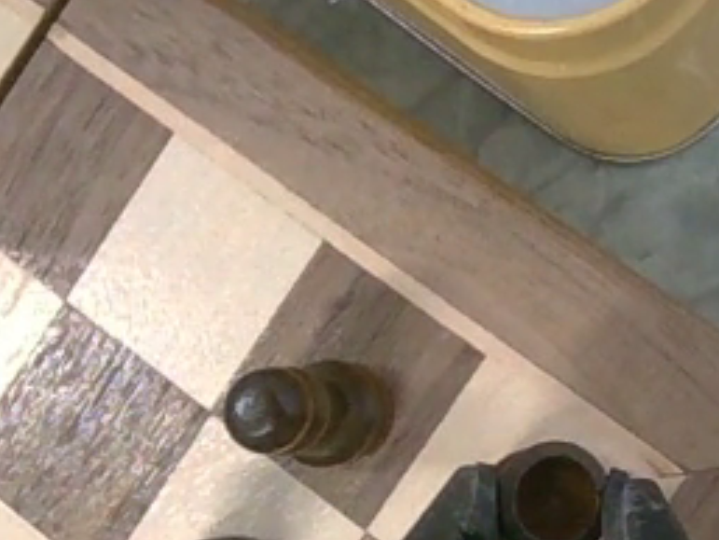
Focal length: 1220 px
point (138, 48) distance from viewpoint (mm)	199
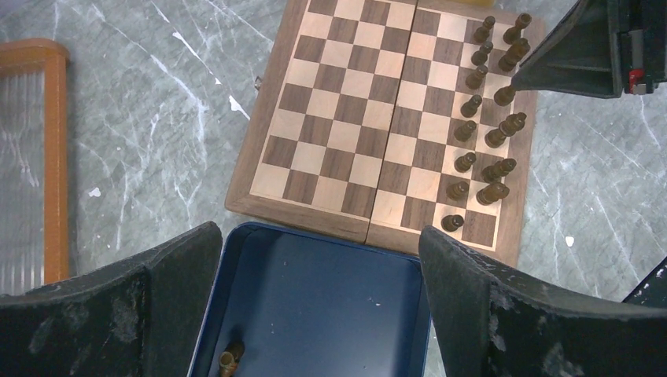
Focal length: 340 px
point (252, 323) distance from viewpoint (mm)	331
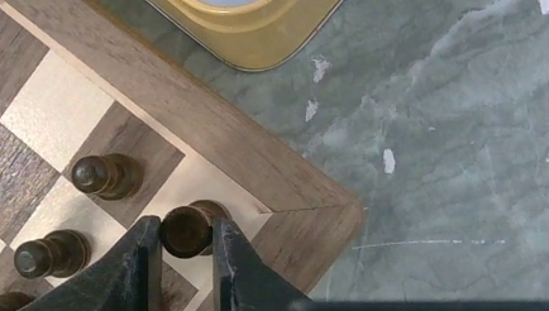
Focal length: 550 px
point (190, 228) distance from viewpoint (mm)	143
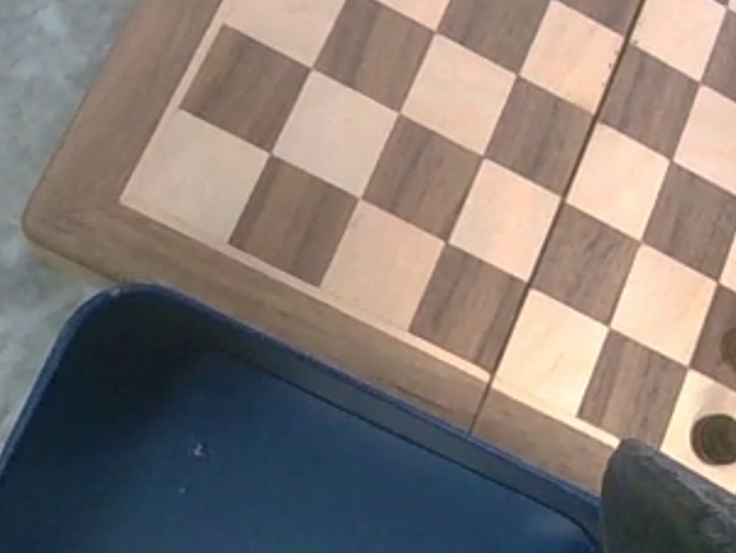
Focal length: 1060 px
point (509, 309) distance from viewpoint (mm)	325
